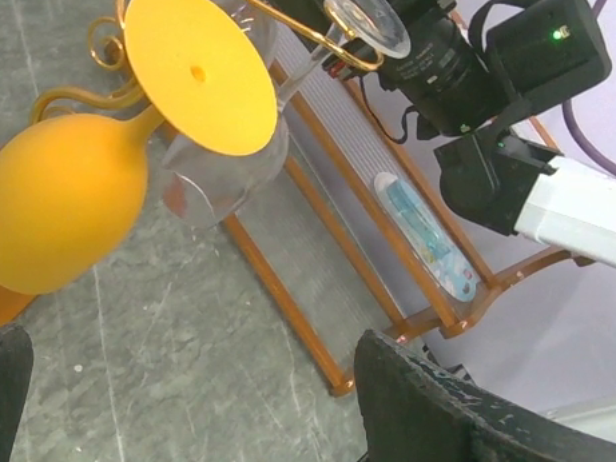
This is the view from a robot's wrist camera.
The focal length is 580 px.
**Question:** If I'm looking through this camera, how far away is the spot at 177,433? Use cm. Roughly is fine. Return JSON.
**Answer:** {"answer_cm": 50}

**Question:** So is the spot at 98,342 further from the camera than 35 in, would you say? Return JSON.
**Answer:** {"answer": false}

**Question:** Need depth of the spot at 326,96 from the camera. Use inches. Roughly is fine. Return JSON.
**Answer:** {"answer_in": 27}

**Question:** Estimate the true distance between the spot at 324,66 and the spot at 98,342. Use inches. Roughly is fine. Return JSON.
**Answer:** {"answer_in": 12}

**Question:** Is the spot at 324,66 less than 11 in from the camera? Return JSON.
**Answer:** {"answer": false}

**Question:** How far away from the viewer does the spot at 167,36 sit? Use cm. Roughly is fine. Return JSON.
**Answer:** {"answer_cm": 22}

